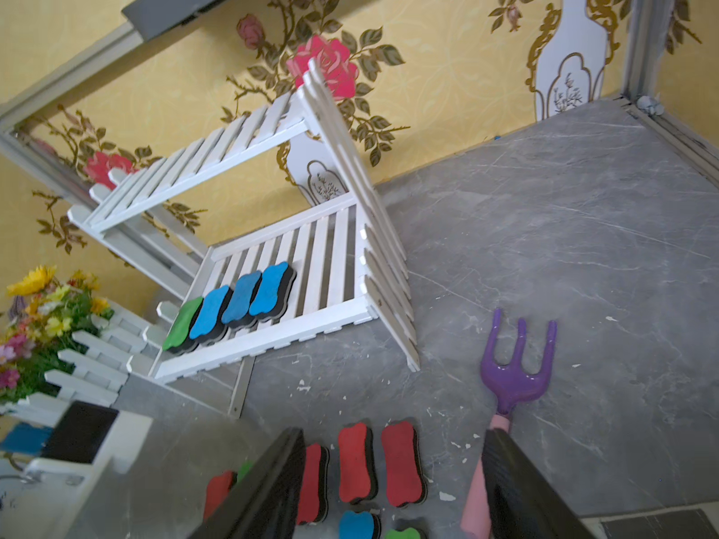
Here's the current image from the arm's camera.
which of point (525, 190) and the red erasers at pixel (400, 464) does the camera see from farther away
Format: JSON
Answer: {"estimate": "point (525, 190)"}
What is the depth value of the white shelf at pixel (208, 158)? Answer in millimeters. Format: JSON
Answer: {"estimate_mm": 321}
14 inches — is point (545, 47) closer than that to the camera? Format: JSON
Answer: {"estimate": false}
